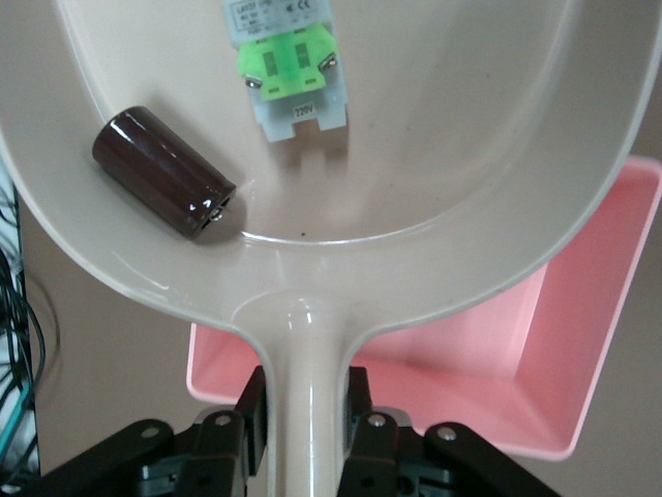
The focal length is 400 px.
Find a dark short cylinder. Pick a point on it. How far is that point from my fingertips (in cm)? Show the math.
Where the fingertips would meet: pixel (309, 404), depth ≈ 16.4 cm
Dark short cylinder: pixel (137, 149), depth ≈ 15.7 cm
Ahead = object depth − fingertip depth = 15.7 − 16.4 = -0.7 cm
Right of the fingertips ≈ -6.7 cm
Down from the fingertips ≈ -10.3 cm
Straight-line distance = √(ahead² + right² + down²) = √((-0.7)² + (-6.7)² + (-10.3)²) = 12.3 cm
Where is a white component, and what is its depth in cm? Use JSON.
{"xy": [251, 20], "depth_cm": 15.5}
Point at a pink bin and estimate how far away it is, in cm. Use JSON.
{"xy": [509, 368], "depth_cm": 40.8}
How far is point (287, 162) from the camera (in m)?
0.173
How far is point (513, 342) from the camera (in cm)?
40.5
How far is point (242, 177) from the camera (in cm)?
17.4
